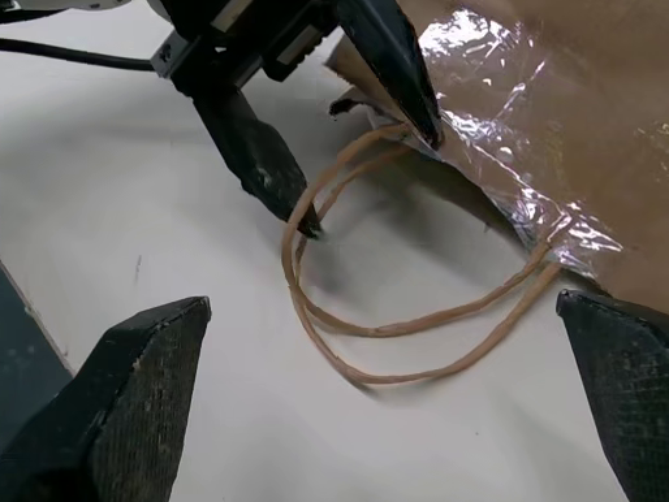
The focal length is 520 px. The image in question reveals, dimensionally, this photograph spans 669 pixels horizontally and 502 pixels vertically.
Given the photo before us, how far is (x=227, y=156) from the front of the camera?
0.180 metres

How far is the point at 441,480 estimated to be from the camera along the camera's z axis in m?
0.148

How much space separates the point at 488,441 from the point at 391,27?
124mm

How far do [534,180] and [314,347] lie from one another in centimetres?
10.1

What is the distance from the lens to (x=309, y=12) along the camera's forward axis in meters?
0.177

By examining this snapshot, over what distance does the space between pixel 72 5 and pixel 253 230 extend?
4.55 inches

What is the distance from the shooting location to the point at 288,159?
0.608 ft

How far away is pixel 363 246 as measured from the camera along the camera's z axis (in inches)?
7.95

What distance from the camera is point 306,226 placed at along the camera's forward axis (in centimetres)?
17.9

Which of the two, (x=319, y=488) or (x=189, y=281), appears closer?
(x=319, y=488)

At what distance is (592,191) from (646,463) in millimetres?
128

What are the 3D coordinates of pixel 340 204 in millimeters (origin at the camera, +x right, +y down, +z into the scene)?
(2, -19, 215)

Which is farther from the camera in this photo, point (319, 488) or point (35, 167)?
point (35, 167)

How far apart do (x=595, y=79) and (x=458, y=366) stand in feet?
0.368

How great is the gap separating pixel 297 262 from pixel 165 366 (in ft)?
0.398

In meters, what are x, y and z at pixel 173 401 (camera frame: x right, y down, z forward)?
(-0.026, 0.024, 0.082)

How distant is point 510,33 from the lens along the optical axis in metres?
0.197

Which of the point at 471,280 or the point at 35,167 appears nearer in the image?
the point at 471,280

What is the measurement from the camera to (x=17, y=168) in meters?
0.261

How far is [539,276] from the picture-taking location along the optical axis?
7.17 inches

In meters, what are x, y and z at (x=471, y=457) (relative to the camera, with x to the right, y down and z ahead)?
(0.041, 0.061, 0.151)
